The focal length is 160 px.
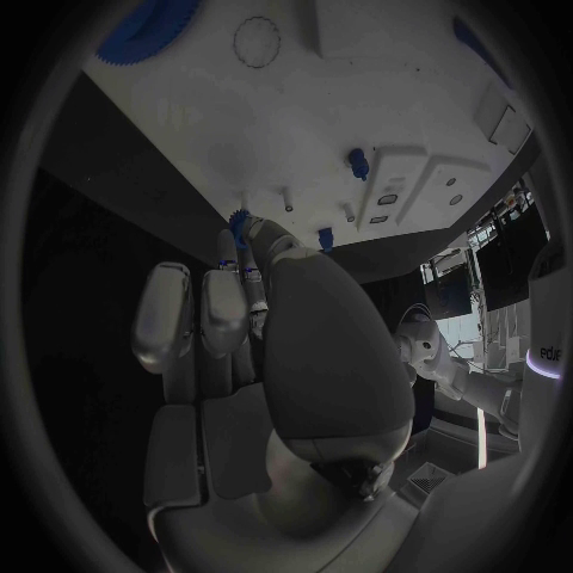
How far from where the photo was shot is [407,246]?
0.966 feet

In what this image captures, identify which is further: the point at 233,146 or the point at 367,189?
the point at 367,189

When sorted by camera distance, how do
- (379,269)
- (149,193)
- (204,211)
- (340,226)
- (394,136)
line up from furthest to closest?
(379,269) → (340,226) → (204,211) → (149,193) → (394,136)

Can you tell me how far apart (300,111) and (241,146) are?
45 mm

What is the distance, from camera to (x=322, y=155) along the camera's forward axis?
11.0cm

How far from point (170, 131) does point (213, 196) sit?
6.5 cm

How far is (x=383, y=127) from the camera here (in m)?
0.083

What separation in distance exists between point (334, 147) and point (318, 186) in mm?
40

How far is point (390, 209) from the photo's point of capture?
6.36 inches

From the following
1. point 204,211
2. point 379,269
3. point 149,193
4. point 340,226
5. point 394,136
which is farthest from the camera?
point 379,269

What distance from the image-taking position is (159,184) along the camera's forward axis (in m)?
0.108

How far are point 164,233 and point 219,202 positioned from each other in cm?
9.7

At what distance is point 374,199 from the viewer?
0.485ft

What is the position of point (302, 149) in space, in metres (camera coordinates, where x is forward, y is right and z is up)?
(0.105, 0.015, 0.083)

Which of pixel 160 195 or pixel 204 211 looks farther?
pixel 204 211

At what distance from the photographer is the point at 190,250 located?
22.1 cm

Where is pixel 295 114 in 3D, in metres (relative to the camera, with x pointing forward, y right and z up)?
(0.080, 0.008, 0.088)

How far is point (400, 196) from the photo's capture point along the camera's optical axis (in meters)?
0.141

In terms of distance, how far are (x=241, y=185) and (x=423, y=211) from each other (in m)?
0.236

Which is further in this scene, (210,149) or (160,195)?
(160,195)

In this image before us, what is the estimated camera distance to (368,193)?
0.144 meters

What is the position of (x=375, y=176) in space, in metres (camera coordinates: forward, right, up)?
(0.120, 0.084, 0.080)

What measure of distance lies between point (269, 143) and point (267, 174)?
2.7cm
